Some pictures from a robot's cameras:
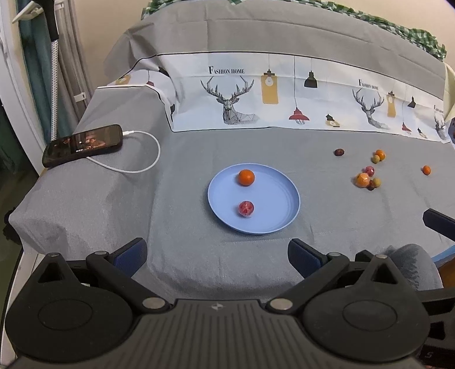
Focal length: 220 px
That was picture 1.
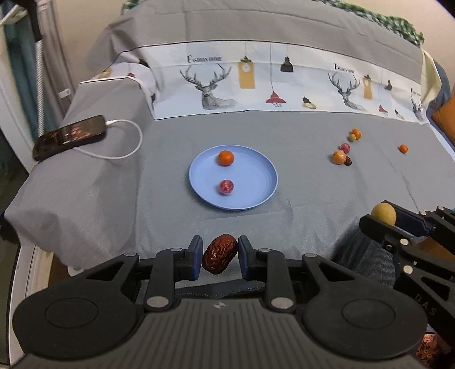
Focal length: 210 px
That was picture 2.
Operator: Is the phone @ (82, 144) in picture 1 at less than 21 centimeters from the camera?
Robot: No
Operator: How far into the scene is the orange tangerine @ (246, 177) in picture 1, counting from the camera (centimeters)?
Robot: 49.5 centimeters
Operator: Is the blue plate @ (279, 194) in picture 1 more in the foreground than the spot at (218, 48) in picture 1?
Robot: Yes
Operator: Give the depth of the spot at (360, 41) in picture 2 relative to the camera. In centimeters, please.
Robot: 62.4 centimeters
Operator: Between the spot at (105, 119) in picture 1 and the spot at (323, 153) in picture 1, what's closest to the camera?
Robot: The spot at (105, 119) in picture 1
